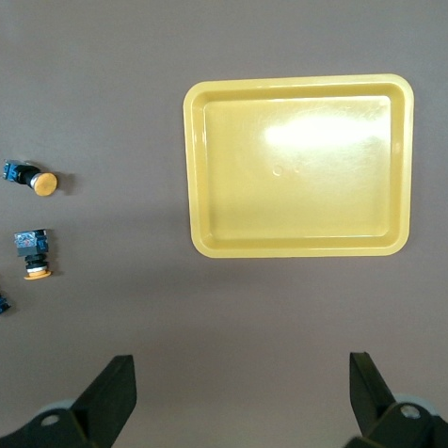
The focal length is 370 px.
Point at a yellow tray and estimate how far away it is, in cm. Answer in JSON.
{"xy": [298, 162], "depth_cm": 56.2}
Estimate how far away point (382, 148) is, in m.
0.551
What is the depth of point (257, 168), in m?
0.568
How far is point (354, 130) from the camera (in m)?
0.549
